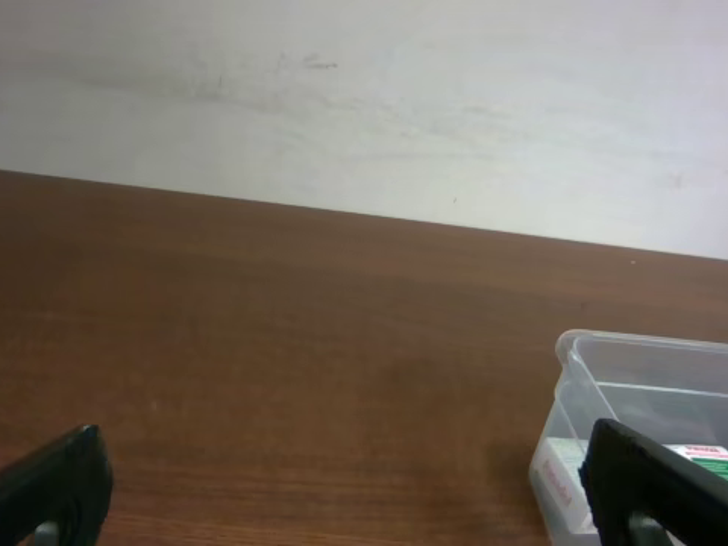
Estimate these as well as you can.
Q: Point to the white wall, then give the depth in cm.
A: [351, 105], 57.4 centimetres
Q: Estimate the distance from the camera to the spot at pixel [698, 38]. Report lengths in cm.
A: ~54.0 centimetres
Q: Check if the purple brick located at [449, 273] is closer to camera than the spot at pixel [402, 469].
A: Not in this picture
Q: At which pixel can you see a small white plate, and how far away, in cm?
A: Small white plate not visible
